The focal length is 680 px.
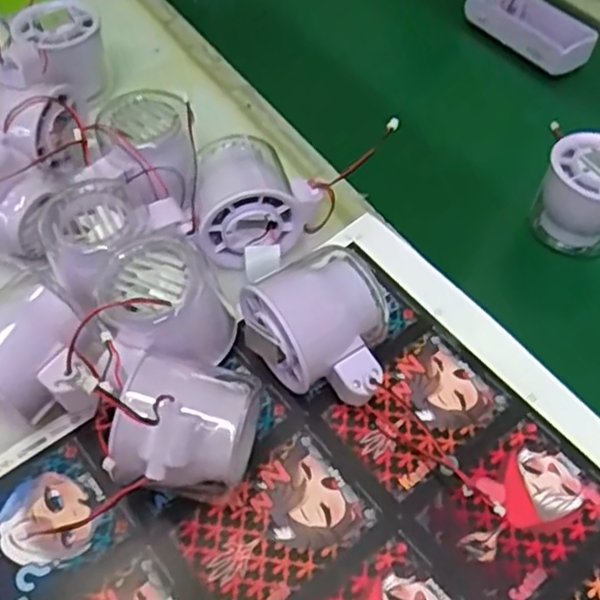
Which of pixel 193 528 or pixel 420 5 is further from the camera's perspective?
pixel 420 5

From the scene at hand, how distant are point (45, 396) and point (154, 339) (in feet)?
0.19

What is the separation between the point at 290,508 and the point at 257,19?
0.63 m

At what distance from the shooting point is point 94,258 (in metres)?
0.35

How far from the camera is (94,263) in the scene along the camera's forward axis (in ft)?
1.14

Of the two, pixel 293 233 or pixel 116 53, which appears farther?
pixel 116 53

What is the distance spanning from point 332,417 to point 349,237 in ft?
0.39

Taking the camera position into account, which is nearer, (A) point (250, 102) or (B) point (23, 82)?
(B) point (23, 82)

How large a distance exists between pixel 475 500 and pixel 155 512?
0.492 ft

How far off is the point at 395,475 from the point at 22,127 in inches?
11.81

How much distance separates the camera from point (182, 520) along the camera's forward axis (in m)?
0.32

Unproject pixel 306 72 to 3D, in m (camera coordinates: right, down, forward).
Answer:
(0.008, -0.286, 0.855)

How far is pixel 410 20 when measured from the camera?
829 millimetres

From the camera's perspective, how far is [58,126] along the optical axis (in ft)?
1.43

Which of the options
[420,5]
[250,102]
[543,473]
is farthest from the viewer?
[420,5]

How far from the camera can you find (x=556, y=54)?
53.8cm

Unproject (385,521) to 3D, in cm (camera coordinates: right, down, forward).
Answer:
(4.0, 10.3, 32.0)

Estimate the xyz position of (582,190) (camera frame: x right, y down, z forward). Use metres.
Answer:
(0.167, -0.064, 0.402)

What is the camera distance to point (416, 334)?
378 mm

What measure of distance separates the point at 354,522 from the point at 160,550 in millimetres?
89

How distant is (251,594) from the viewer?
30.0 centimetres

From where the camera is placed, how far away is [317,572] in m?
0.31

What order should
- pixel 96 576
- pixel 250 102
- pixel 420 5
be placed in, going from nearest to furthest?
pixel 96 576, pixel 250 102, pixel 420 5
